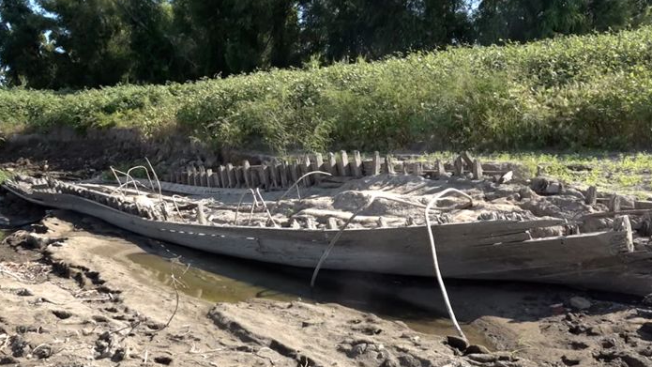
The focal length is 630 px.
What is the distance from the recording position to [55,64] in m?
37.4

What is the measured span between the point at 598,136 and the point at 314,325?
6930 mm

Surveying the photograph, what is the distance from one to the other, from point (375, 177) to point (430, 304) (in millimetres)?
2975

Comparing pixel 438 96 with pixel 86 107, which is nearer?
pixel 438 96

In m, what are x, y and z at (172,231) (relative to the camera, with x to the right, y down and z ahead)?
(-2.25, 0.70, 9.27)

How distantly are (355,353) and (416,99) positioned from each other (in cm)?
846

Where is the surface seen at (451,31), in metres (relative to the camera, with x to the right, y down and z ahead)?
(4.72, -5.70, 23.50)

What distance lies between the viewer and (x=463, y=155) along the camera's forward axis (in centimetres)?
826

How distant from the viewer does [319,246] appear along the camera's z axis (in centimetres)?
702

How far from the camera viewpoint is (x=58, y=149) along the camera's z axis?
2279 cm

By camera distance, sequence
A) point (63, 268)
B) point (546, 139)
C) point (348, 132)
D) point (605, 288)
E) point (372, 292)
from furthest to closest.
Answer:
point (348, 132) > point (546, 139) > point (63, 268) > point (372, 292) > point (605, 288)

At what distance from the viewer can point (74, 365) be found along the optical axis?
4.61 meters

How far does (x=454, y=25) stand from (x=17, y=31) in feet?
87.7

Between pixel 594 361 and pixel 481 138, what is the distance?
7169 mm

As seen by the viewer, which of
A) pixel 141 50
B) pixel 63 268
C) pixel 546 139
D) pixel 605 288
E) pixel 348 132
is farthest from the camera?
pixel 141 50

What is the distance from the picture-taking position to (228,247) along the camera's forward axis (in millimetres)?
8222

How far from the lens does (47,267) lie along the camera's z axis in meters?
8.26

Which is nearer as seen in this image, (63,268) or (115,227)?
(63,268)

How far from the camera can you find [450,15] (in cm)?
2350

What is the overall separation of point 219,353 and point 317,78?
10.8 m

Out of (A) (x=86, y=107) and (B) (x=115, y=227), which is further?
(A) (x=86, y=107)

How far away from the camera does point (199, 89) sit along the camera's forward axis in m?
18.9

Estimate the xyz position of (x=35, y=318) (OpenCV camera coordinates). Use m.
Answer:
(-2.62, 1.22, 5.72)
